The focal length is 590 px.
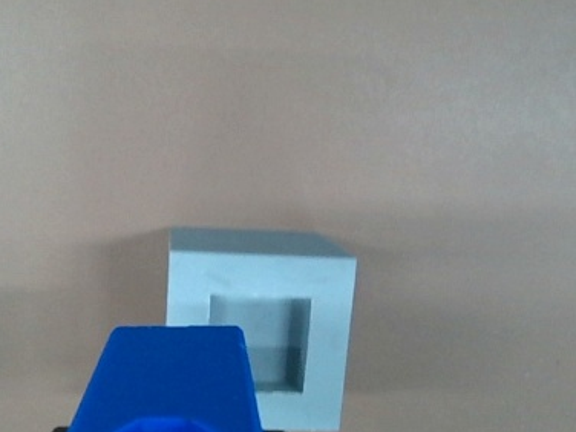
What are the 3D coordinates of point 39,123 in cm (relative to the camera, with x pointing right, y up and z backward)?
(-14.3, 5.4, -32.8)

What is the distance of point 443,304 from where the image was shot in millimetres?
393

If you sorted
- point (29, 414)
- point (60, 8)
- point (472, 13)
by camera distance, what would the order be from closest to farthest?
point (60, 8), point (29, 414), point (472, 13)

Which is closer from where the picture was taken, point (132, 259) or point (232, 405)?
point (232, 405)

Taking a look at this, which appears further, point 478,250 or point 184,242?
point 478,250

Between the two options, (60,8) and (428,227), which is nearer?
(60,8)

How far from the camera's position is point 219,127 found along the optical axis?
350 mm

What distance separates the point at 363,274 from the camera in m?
0.380

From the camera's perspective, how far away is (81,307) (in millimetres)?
345

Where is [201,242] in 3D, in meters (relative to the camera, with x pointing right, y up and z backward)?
(-0.045, -0.014, -0.301)

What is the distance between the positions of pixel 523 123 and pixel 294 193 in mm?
150

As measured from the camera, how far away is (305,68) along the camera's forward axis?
0.356m

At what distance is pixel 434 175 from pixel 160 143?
17.0 cm

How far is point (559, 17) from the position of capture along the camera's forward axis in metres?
0.385

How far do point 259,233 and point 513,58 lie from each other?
0.620 ft

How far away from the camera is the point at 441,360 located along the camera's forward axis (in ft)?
1.307

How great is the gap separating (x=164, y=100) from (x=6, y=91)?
9.0 cm

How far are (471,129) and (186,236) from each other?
190mm

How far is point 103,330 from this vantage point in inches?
13.76

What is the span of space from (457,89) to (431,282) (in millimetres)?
121

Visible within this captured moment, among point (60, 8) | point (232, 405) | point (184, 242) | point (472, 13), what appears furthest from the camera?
point (472, 13)

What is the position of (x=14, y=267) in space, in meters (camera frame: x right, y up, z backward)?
(-0.163, -0.030, -0.334)

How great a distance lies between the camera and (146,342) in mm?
179
